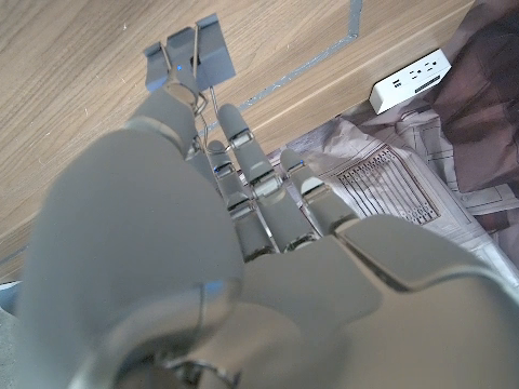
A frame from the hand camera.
the white power strip distance from lens = 51.9 centimetres
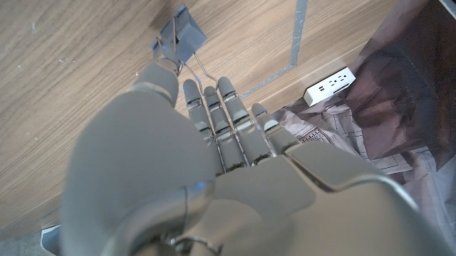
the white power strip distance from lens = 51.9 centimetres
